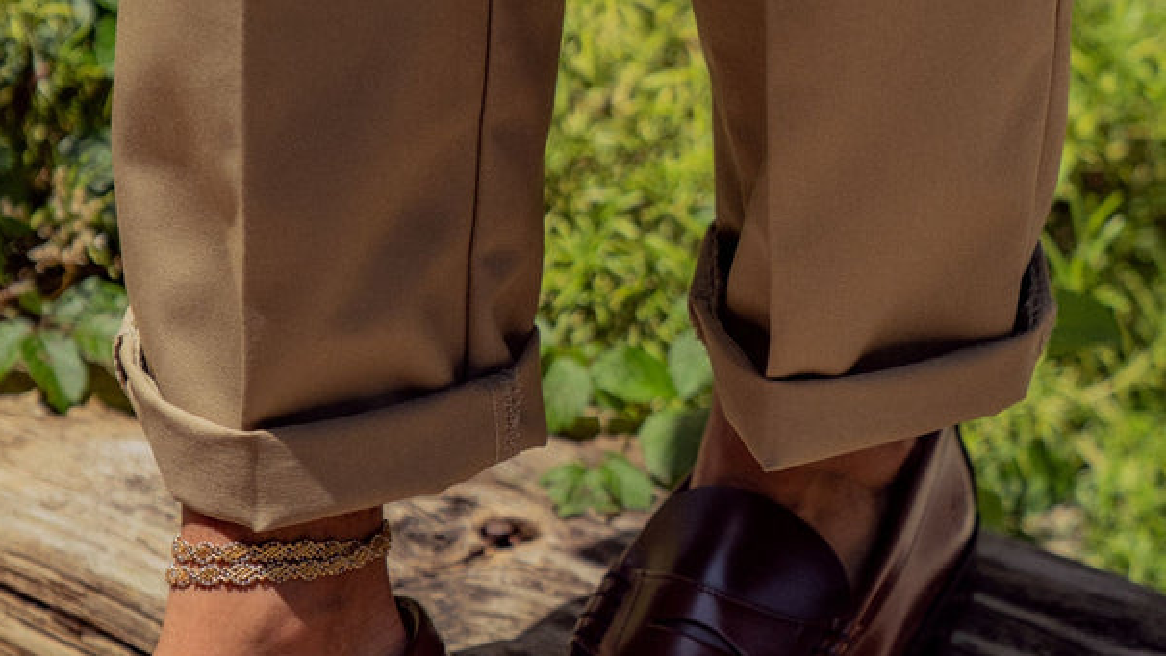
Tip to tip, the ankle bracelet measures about 8 cm.
